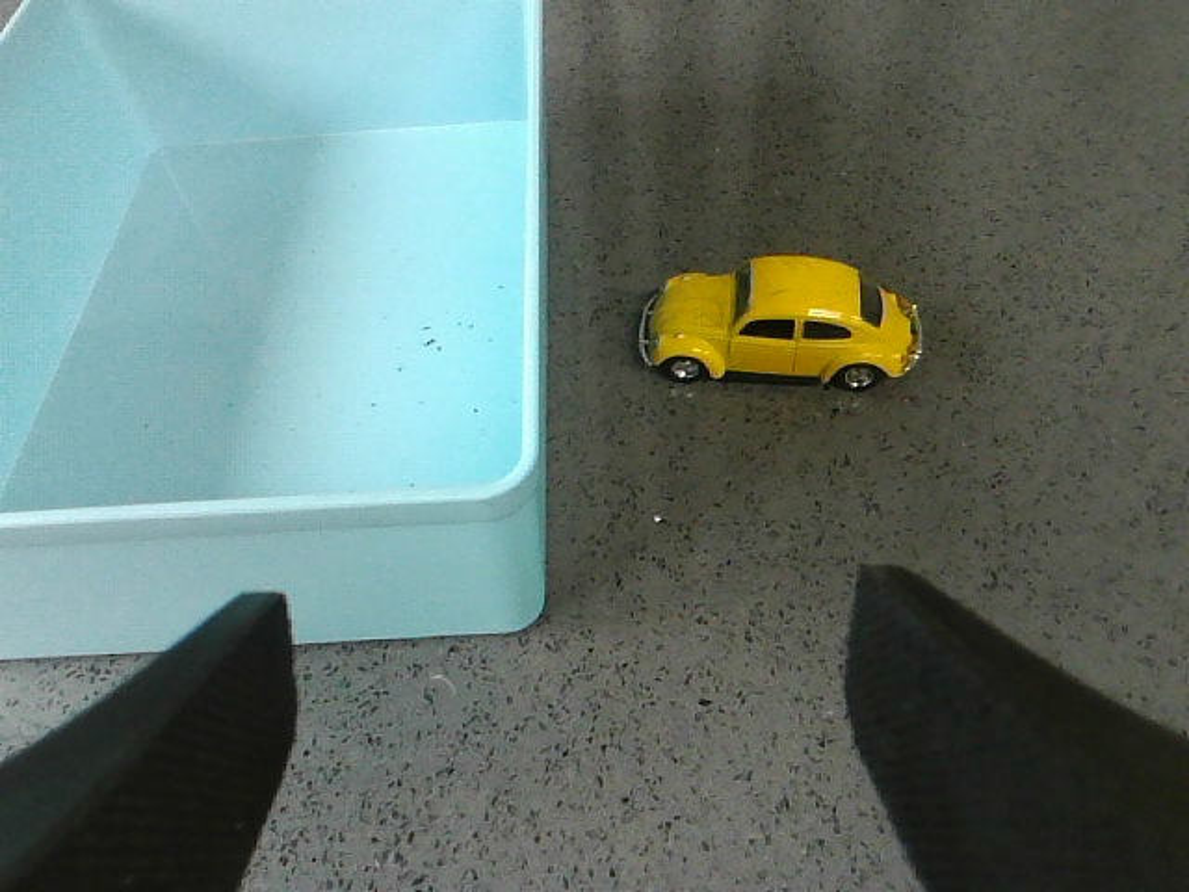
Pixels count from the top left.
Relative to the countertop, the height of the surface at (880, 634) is 0.201 m.
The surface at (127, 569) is 0.073 m above the countertop.
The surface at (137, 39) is 0.066 m above the countertop.
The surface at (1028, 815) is 0.217 m above the countertop.
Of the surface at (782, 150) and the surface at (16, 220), the surface at (782, 150) is lower.
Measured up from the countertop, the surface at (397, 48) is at 0.048 m.
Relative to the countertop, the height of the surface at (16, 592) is 0.061 m.
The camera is 0.297 m above the countertop.
